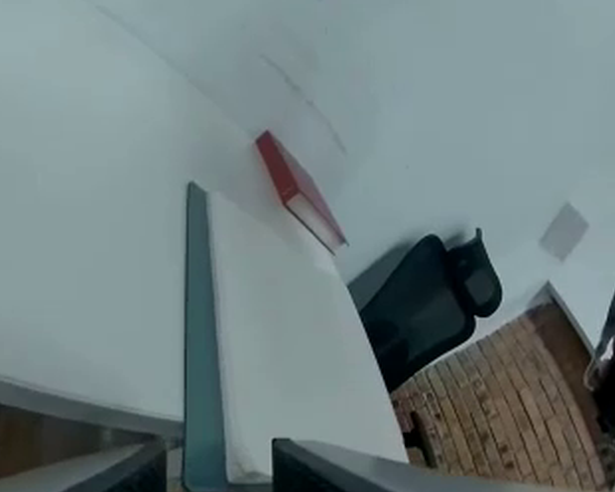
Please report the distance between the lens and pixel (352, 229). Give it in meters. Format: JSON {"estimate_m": 0.914}
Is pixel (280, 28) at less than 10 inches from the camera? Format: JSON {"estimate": false}
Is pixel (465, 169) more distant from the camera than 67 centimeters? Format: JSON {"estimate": true}
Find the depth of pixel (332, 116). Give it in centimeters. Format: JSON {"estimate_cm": 67.0}
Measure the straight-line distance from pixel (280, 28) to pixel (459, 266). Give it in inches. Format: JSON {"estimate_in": 34.7}
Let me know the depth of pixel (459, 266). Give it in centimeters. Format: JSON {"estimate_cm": 103.3}
